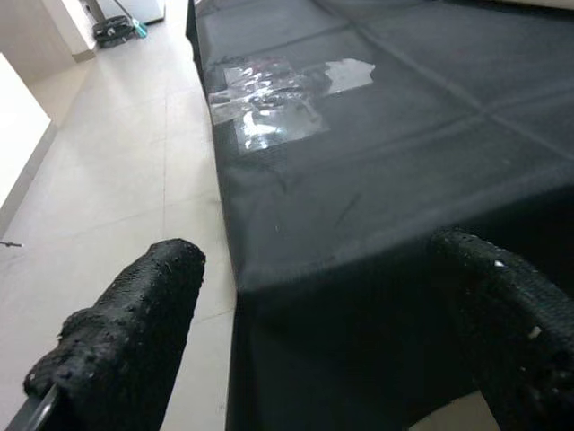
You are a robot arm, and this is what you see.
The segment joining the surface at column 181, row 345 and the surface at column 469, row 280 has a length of 67 millimeters.
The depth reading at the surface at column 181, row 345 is 86 millimeters.
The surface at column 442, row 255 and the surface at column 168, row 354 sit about 66 millimeters from each other.
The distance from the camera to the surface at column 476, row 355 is 72 millimeters.
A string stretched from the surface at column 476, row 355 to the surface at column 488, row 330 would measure 6 millimeters.
